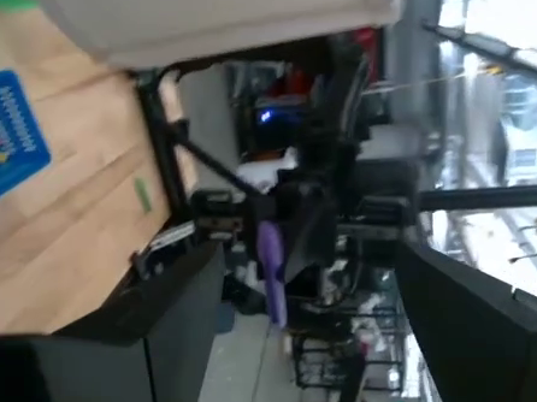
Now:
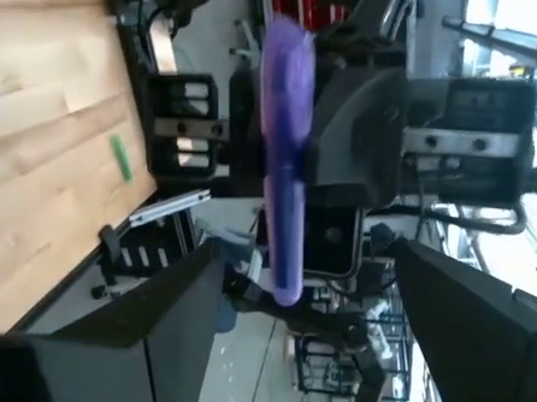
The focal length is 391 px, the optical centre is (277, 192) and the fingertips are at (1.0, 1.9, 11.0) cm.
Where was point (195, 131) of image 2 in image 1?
[222, 224]
